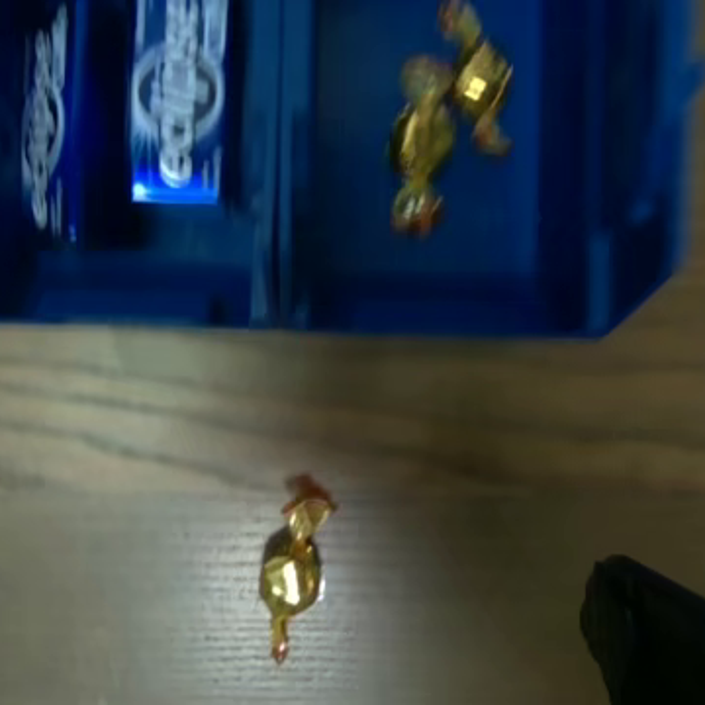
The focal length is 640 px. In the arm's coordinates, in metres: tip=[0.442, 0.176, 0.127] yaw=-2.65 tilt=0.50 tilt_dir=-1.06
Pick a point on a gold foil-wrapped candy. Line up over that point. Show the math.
Gold foil-wrapped candy: at (288, 559)
Spot straight below the gripper: (298, 442)
Gap right in the image ≈ -0.002 m
Gap up in the image ≈ -0.041 m
Image right, in the arm's axes = (cos(yaw), sin(yaw)) = (cos(-2.65), sin(-2.65)) = (-0.882, -0.472)
Image up, in the arm's axes = (-sin(yaw), cos(yaw)) = (0.472, -0.882)
Move = gap right × image right + gap up × image up = -0.002 × (-0.882, -0.472) + (-0.041) × (0.472, -0.882) = (-0.018, 0.037) m
Goal = tip + move = (0.442, 0.176) + (-0.018, 0.037) = (0.424, 0.213) m
Length of the move = √((-0.018)² + 0.037²) = 0.041 m
Already lined up (within 0.02 m)? 0.041 ≥ 0.02, so no
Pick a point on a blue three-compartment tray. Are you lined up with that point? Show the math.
Blue three-compartment tray: at (551, 253)
Spot straight below the gripper: (298, 442)
Gap right in the image ≈ 0.086 m
Gap up in the image ≈ 0.070 m
Image right, in the arm's axes = (cos(yaw), sin(yaw)) = (cos(-2.65), sin(-2.65)) = (-0.882, -0.472)
Image up, in the arm's axes = (-sin(yaw), cos(yaw)) = (0.472, -0.882)
Move = gap right × image right + gap up × image up = 0.086 × (-0.882, -0.472) + 0.070 × (0.472, -0.882) = (-0.043, -0.102) m
Goal = tip + move = (0.442, 0.176) + (-0.043, -0.102) = (0.399, 0.074) m
Length of the move = √((-0.043)² + (-0.102)²) = 0.111 m
Lined up (within 0.02 m)? 0.111 ≥ 0.02, so no
